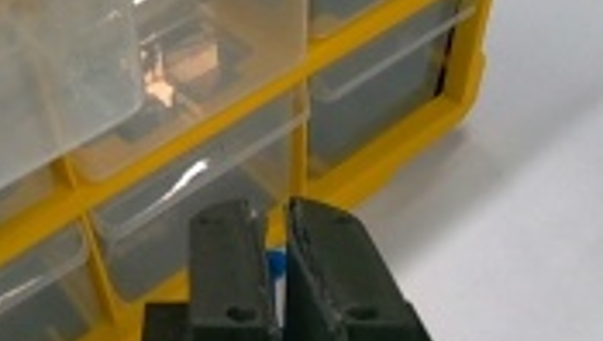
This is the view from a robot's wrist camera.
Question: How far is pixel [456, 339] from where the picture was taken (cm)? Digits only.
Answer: 37.4

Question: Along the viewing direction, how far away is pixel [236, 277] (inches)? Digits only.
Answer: 3.5

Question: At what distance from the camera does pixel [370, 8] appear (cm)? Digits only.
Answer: 35.8

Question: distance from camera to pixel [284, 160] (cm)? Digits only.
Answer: 38.3

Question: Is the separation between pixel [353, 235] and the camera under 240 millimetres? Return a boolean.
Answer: true

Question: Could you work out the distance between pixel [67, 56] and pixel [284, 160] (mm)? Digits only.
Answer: 228

